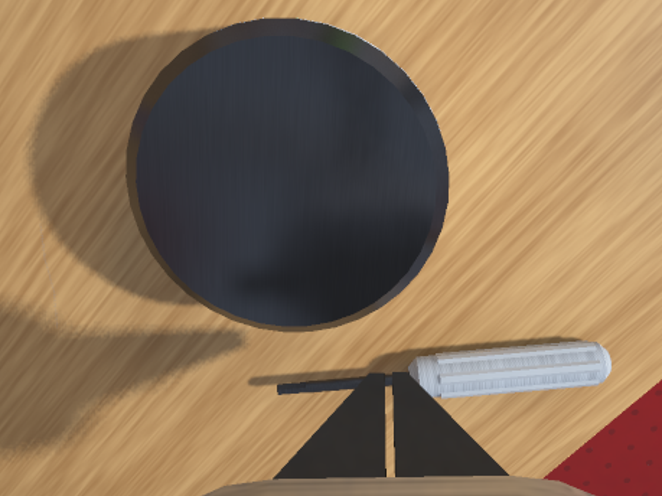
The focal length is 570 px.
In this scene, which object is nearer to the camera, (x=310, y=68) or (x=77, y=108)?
(x=310, y=68)

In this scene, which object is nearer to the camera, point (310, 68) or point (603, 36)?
point (310, 68)

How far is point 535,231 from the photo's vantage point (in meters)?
0.186

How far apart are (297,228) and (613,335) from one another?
124 mm

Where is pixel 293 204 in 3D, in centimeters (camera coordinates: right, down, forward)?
(-0.9, -1.1, 15.1)

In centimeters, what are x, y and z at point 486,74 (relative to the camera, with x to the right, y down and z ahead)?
(4.7, -5.2, 17.0)

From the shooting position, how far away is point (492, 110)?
0.569ft

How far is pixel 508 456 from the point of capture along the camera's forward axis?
21.8cm

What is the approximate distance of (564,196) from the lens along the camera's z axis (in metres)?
0.182

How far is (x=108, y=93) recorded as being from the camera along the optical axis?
0.178 metres

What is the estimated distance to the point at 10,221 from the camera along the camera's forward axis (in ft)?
0.637

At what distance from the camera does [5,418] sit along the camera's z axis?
0.727 feet

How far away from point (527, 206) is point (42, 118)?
0.153 meters

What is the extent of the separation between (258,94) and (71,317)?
4.48 inches

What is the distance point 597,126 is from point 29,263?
0.621ft

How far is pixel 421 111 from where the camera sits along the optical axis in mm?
142
